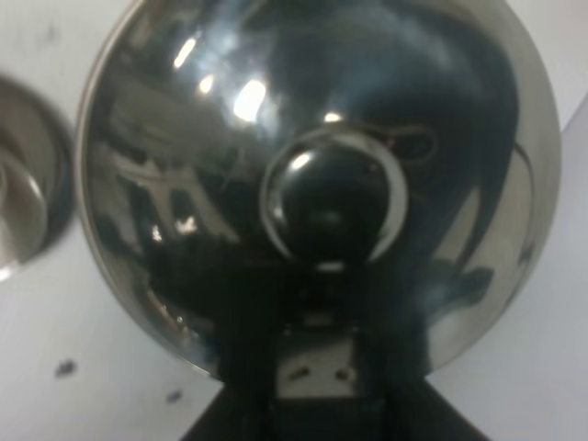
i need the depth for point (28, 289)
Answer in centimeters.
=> 27.7 centimetres
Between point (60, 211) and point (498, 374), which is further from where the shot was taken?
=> point (498, 374)
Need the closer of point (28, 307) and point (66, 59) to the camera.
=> point (66, 59)
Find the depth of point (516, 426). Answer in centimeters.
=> 56.7 centimetres
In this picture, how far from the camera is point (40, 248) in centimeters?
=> 26.6 centimetres
